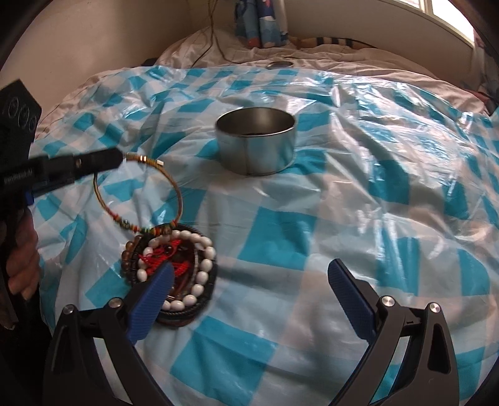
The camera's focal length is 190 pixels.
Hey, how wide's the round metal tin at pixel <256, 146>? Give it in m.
roughly 0.087 m
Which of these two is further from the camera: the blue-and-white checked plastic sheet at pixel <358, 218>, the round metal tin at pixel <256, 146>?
The farther one is the round metal tin.
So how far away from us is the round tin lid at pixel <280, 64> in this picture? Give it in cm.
Roughly 55.5 cm.
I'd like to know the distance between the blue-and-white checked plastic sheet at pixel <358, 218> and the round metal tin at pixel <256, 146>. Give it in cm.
About 12.2 cm.
